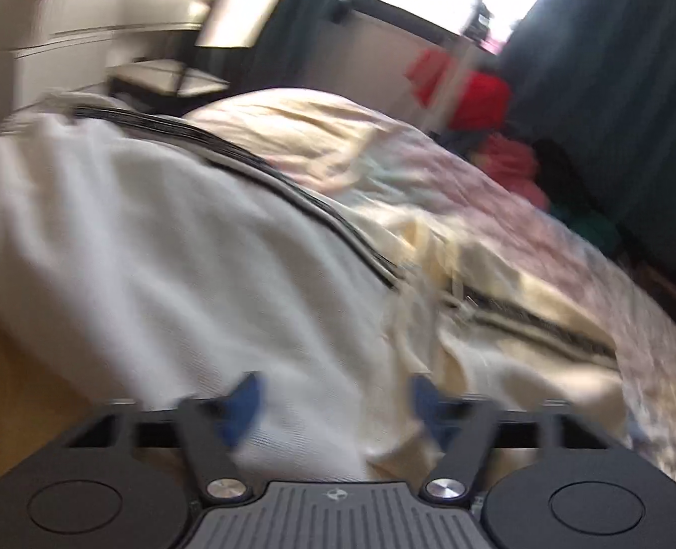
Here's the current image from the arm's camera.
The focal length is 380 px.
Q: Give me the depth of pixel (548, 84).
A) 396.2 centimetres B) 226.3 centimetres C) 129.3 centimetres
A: C) 129.3 centimetres
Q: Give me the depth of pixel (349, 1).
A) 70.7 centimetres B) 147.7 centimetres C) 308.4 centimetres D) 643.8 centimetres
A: B) 147.7 centimetres
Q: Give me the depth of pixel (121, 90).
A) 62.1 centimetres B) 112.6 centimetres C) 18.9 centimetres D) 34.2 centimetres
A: B) 112.6 centimetres
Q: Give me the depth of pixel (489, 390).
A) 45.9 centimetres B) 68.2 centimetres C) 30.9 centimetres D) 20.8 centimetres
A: D) 20.8 centimetres
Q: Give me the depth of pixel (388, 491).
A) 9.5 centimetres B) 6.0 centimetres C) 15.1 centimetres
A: B) 6.0 centimetres
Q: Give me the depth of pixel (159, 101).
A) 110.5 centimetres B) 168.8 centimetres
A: A) 110.5 centimetres
